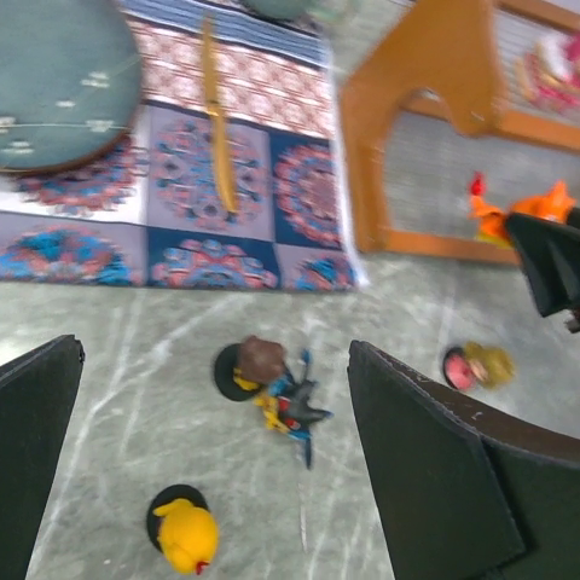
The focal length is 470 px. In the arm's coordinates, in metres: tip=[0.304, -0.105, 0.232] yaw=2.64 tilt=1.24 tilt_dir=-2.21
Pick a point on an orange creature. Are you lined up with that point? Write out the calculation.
Orange creature: at (552, 206)
Spot straight below the gripper: (114, 408)
Offset right in the image ≈ 0.279 m
Offset up in the image ≈ 0.144 m
Image right, in the arm's axes = (cos(yaw), sin(yaw)) = (cos(2.64), sin(2.64)) = (-0.877, 0.481)
Image up, in the arm's axes = (-sin(yaw), cos(yaw)) = (-0.481, -0.877)
Move = offset right × image right + offset up × image up = 0.279 × (-0.877, 0.481) + 0.144 × (-0.481, -0.877) = (-0.314, 0.008) m
New position = tip + move = (0.304, -0.105) + (-0.314, 0.008) = (-0.010, -0.097) m
Length of the move = √((-0.314)² + 0.008²) = 0.314 m
Lined up (within 0.02 m)? 0.314 ≥ 0.02, so no
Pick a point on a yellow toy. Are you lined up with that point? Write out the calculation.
Yellow toy: at (181, 528)
Spot straight below the gripper: (114, 408)
Offset right in the image ≈ 0.041 m
Offset up in the image ≈ -0.075 m
Image right, in the arm's axes = (cos(yaw), sin(yaw)) = (cos(2.64), sin(2.64)) = (-0.877, 0.481)
Image up, in the arm's axes = (-sin(yaw), cos(yaw)) = (-0.481, -0.877)
Move = offset right × image right + offset up × image up = 0.041 × (-0.877, 0.481) + (-0.075) × (-0.481, -0.877) = (0.000, 0.085) m
New position = tip + move = (0.304, -0.105) + (0.000, 0.085) = (0.304, -0.020) m
Length of the move = √(0.000² + 0.085²) = 0.085 m
Lined up (within 0.02 m)? 0.085 ≥ 0.02, so no
